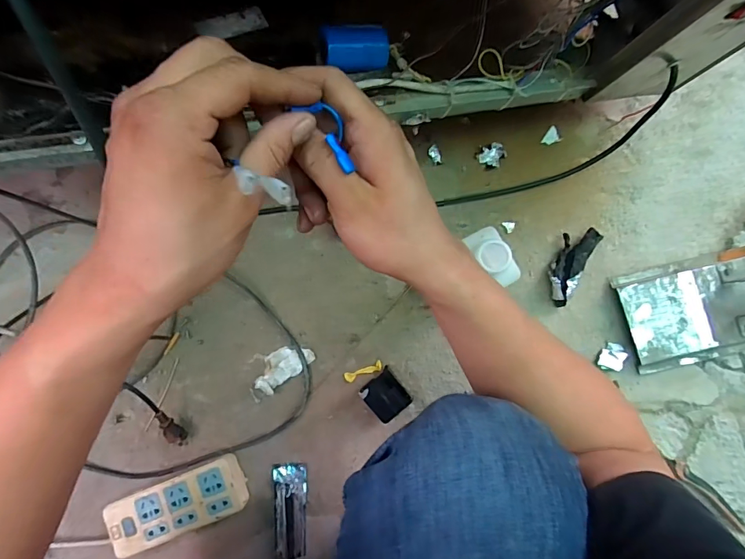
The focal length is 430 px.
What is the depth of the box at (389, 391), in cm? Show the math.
Endpoints: (371, 379), (399, 413)
Actual size ≈ 6.6 cm
Size in pixels = √((399 − 371)² + (413 − 379)²) = 44 px
Depth = focal length × actual size ÷ size in pixels = 430 × 6.6 ÷ 44 = 64.5 cm
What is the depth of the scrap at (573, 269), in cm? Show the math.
Endpoints: (594, 227), (554, 304)
Actual size ≈ 13.2 cm
Size in pixels = √((594 − 554)² + (304 − 227)²) = 87 px
Depth = focal length × actual size ÷ size in pixels = 430 × 13.2 ÷ 87 = 65.2 cm
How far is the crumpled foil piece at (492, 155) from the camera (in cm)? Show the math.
Endpoints: (475, 155), (506, 155)
Actual size ≈ 5.0 cm
Size in pixels = 506 − 475 = 31 px
Depth = focal length × actual size ÷ size in pixels = 430 × 5.0 ÷ 31 = 69.4 cm
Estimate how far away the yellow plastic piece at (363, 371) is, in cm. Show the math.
Endpoints: (344, 379), (382, 364)
Actual size ≈ 6.3 cm
Size in pixels = √((382 − 344)² + (379 − 364)²) = 41 px
Depth = focal length × actual size ÷ size in pixels = 430 × 6.3 ÷ 41 = 66.1 cm
